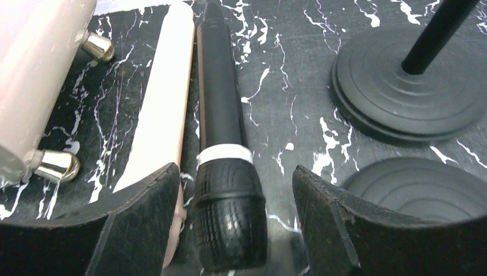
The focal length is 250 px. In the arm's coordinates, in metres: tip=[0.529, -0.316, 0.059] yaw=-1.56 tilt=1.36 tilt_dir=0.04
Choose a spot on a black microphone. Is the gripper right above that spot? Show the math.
Black microphone: pixel (228, 200)
Spot straight below the gripper: (235, 169)
Offset right in the image ≈ -0.002 m
Offset up in the image ≈ -0.019 m
Image right, in the arm's axes = (cos(yaw), sin(yaw)) = (cos(-1.56), sin(-1.56)) = (0.011, -1.000)
Image up, in the arm's axes = (-sin(yaw), cos(yaw)) = (1.000, 0.011)
Move = offset right * image right + offset up * image up = -0.002 * (0.011, -1.000) + (-0.019) * (1.000, 0.011) = (-0.019, 0.002) m
Target = tip + move = (0.529, -0.316) + (-0.019, 0.002) = (0.510, -0.314) m
Distance to move = sqrt((-0.019)^2 + 0.002^2) = 0.019 m
Lined up (within 0.02 m)? 0.019 < 0.02, so yes
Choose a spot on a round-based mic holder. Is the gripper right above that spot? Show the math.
Round-based mic holder: pixel (410, 97)
Spot straight below the gripper: (235, 169)
Offset right in the image ≈ 0.126 m
Offset up in the image ≈ 0.057 m
Image right, in the arm's axes = (cos(yaw), sin(yaw)) = (cos(-1.56), sin(-1.56)) = (0.011, -1.000)
Image up, in the arm's axes = (-sin(yaw), cos(yaw)) = (1.000, 0.011)
Move = offset right * image right + offset up * image up = 0.126 * (0.011, -1.000) + 0.057 * (1.000, 0.011) = (0.058, -0.125) m
Target = tip + move = (0.529, -0.316) + (0.058, -0.125) = (0.587, -0.441) m
Distance to move = sqrt(0.058^2 + (-0.125)^2) = 0.138 m
Lined up (within 0.02 m)? 0.138 >= 0.02, so no
